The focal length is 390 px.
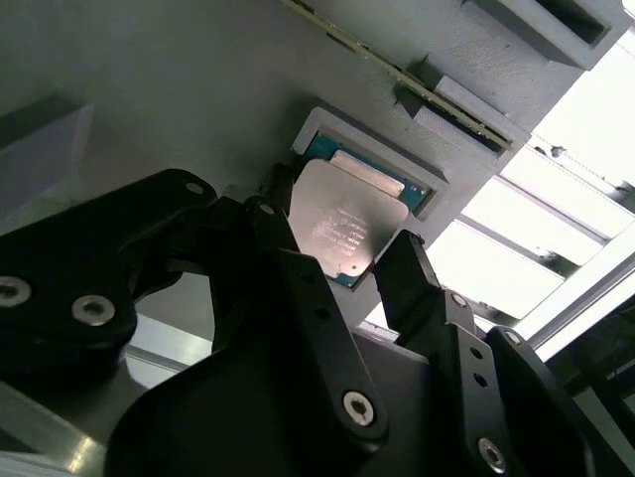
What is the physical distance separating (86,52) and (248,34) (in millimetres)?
55

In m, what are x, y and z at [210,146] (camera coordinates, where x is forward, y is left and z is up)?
(0.147, 0.039, 0.034)

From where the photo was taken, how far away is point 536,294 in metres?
0.195

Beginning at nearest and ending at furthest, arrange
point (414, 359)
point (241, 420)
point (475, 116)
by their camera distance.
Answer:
point (241, 420) < point (414, 359) < point (475, 116)

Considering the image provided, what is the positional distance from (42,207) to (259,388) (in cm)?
14.6

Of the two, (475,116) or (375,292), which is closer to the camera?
(475,116)

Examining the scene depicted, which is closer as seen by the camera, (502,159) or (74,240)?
(74,240)

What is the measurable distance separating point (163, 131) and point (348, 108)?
68 mm

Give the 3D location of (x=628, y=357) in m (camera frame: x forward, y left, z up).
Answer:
(1.354, -1.089, -0.420)

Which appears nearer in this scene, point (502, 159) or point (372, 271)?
point (502, 159)

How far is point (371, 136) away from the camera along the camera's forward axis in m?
0.135

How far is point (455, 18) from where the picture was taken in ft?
0.404

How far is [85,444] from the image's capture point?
5.2 centimetres

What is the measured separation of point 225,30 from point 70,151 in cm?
7.3

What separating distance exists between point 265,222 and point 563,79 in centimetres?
11.3

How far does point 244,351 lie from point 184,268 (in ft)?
0.120

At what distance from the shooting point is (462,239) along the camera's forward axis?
0.177 meters

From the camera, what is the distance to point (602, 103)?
0.478ft

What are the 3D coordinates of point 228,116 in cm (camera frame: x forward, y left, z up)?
(14.1, 3.1, 4.3)

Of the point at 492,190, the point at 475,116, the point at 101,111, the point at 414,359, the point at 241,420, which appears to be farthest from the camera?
the point at 492,190

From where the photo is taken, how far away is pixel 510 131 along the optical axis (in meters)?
0.119

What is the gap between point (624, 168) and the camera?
16.0 centimetres

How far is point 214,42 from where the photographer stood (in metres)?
0.128
